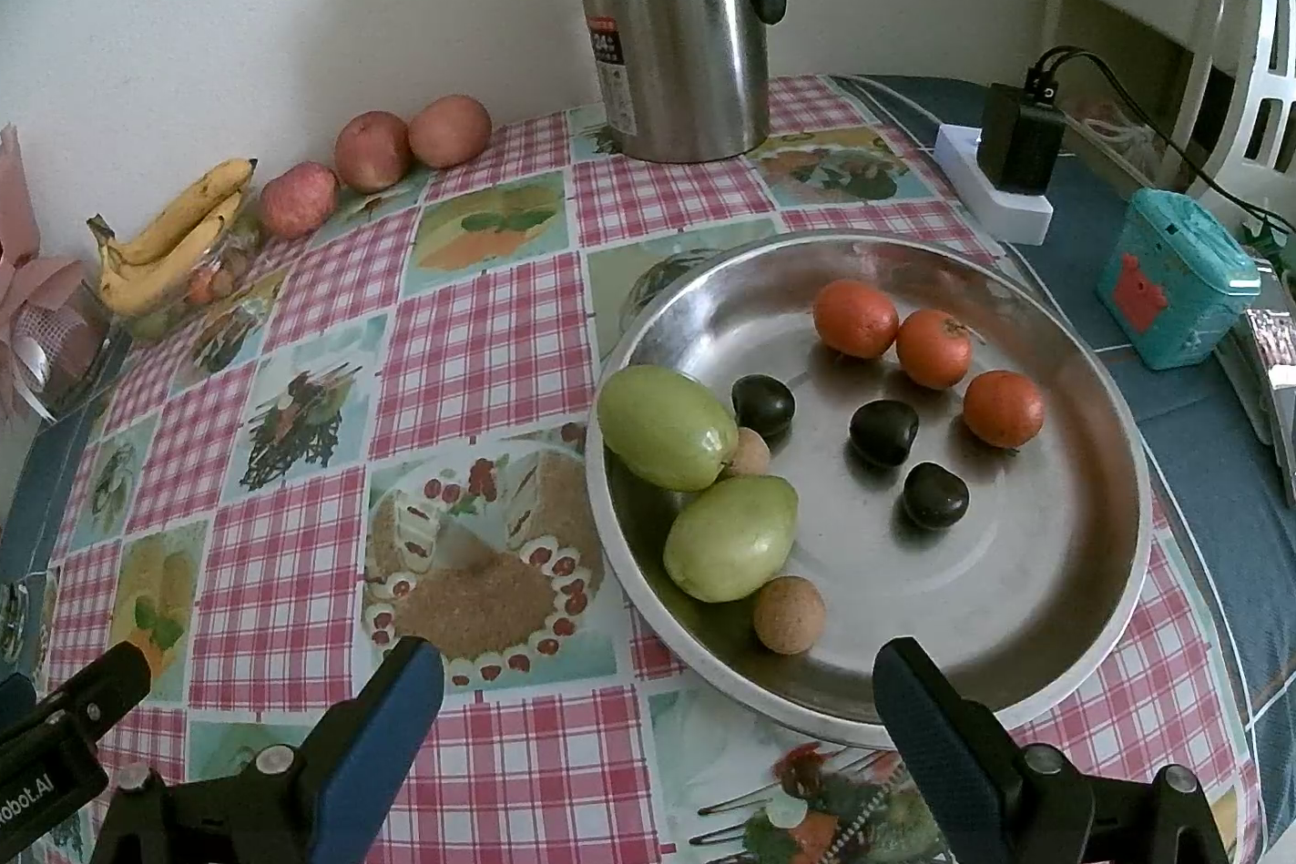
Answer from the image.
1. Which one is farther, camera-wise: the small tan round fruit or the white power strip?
The white power strip.
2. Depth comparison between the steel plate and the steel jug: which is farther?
The steel jug.
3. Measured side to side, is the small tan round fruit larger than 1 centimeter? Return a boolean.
True
